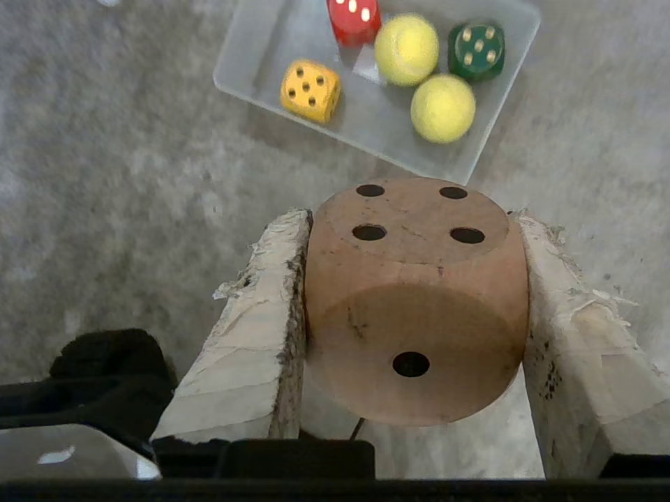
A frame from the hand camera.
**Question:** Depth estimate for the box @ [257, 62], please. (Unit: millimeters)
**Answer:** Somewhere near 498 millimeters.

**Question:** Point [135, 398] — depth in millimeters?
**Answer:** I'd estimate 349 millimeters.

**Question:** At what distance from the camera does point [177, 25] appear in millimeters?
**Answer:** It's 504 millimeters away.

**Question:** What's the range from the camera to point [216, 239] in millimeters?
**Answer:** About 536 millimeters.

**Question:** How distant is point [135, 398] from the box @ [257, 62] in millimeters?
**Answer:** Somewhere around 356 millimeters.

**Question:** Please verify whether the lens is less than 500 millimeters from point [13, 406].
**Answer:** yep

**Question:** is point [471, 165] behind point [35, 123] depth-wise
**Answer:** nope

